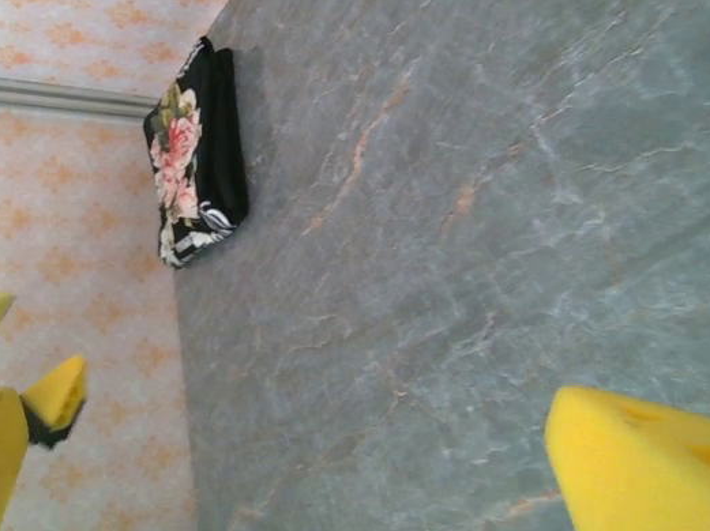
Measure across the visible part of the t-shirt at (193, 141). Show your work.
True size ≈ 22.5 cm
Edge pixels: (184, 63), (207, 247)
Apparent size = √((207 − 184)² + (247 − 63)²) = 185 px
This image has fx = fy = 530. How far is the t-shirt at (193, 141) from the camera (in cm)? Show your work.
Depth = focal length × true size / apparent size = 530 × 22.5 / 185 = 64.5 cm
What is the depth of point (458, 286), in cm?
33.8
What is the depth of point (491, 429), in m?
0.32
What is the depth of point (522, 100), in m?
0.30
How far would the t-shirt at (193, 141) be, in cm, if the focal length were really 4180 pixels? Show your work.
Depth = focal length × true size / apparent size = 4180 × 22.5 / 185 = 508.4 cm
